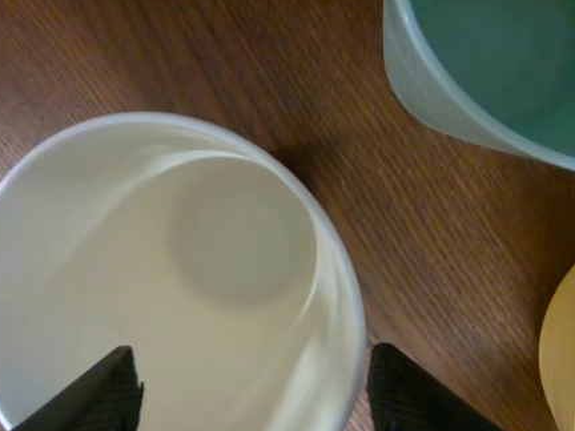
Q: quick one: wrist camera frame, up or down for the fingers to point at the pale grey cup at <533, 59>
(A) up (B) down
A: A
Q: Is the gripper currently to the right of the pale grey cup at <533, 59>, so that it must move left?
(A) No (B) Yes
A: A
Q: From the fingertips, how far forward (along the gripper axis) is the pale grey cup at <533, 59>?
(A) 128 millimeters (B) 215 millimeters (C) 76 millimeters
A: C
